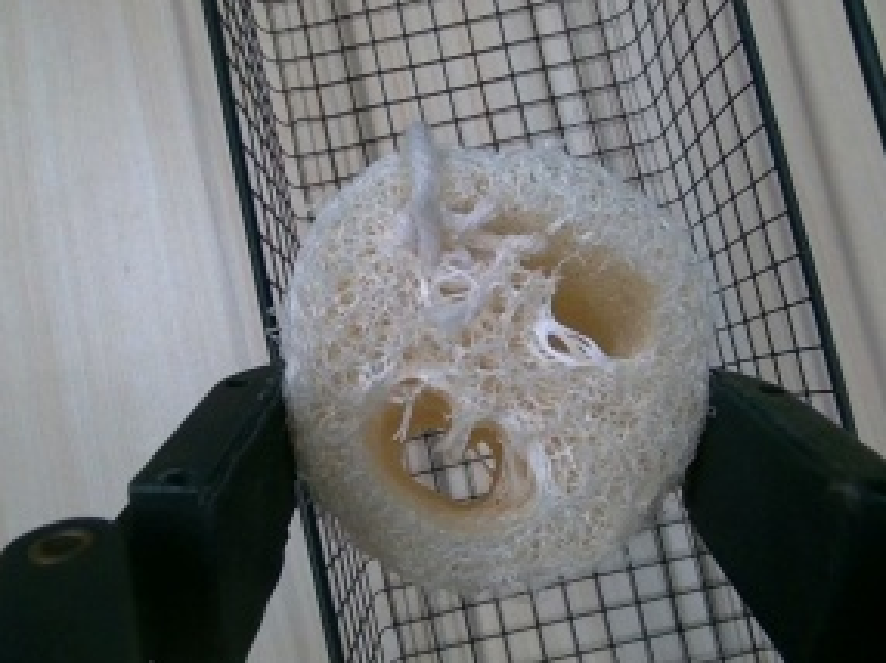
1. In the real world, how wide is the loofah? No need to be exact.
2 inches
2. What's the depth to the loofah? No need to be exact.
3 inches
